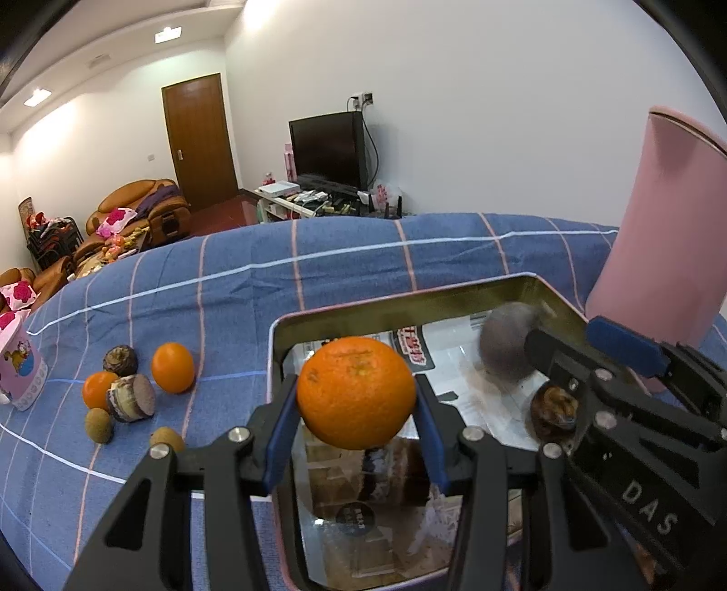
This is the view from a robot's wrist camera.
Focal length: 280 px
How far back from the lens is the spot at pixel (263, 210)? around 214.6 cm
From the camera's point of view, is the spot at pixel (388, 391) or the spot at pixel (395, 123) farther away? the spot at pixel (395, 123)
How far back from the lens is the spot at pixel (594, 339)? around 11.6 cm
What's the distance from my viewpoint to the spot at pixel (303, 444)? around 14.5 cm
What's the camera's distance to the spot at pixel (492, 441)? around 6.9 cm
